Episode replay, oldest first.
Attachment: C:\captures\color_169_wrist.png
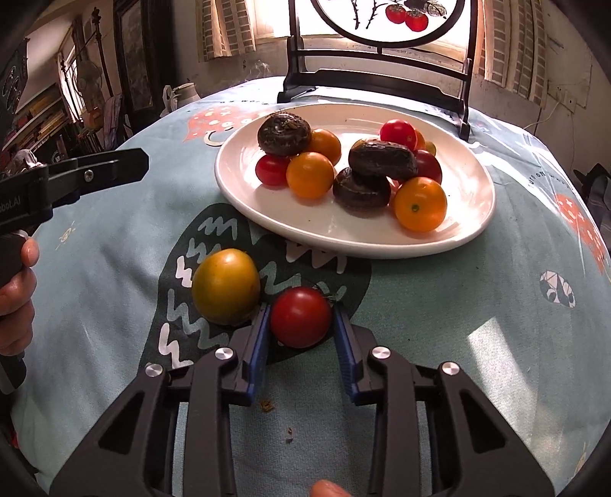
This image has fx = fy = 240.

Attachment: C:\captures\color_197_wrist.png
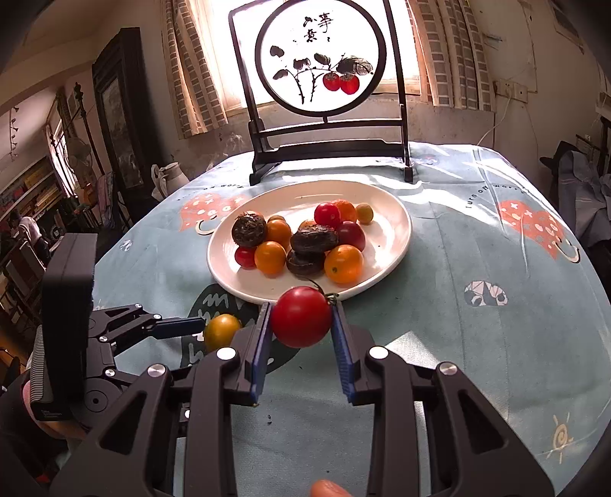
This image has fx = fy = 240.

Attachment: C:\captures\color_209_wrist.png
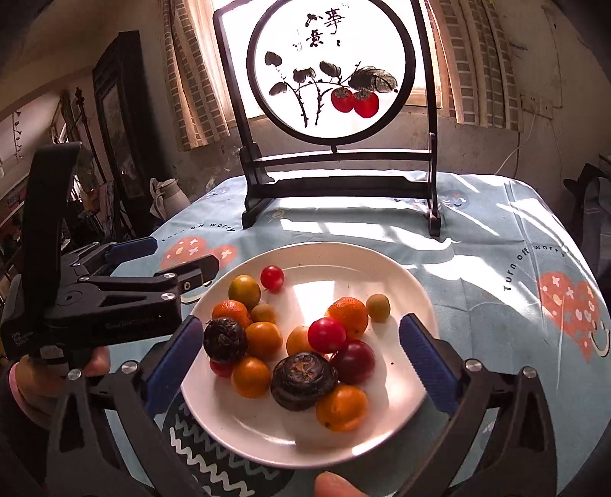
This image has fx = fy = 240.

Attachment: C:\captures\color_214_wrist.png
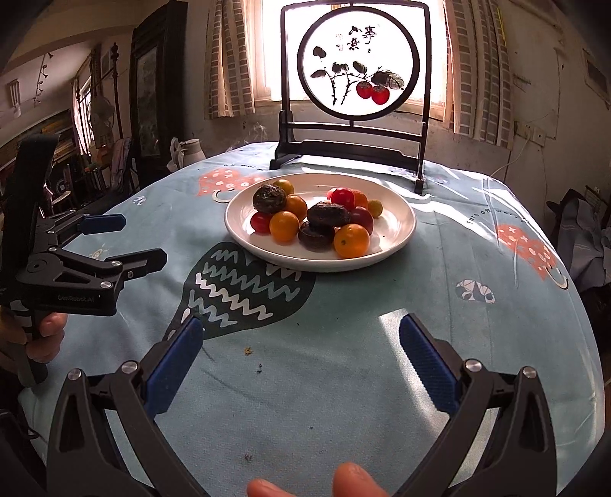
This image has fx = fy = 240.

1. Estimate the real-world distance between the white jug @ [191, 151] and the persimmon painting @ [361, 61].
about 90.6 cm
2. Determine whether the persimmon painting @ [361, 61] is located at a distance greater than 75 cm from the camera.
no
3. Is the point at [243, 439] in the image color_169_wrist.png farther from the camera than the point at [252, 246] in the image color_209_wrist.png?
no
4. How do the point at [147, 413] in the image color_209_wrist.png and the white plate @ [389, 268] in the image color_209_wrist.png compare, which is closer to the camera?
the point at [147, 413] in the image color_209_wrist.png
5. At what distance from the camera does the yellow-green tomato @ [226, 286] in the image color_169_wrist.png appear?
about 11.0 cm
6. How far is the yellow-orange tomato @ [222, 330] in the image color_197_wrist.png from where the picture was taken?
about 18.6 cm
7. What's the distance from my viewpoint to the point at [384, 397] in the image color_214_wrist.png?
about 13.3 cm
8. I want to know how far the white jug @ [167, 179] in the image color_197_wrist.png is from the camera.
about 96.6 cm
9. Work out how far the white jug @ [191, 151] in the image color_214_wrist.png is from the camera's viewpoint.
about 98.4 cm
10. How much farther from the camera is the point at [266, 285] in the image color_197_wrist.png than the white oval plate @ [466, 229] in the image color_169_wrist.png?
12.9 cm
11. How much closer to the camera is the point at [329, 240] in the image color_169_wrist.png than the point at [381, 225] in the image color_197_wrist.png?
18.0 cm
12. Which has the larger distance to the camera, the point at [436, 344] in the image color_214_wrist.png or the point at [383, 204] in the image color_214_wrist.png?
the point at [383, 204] in the image color_214_wrist.png
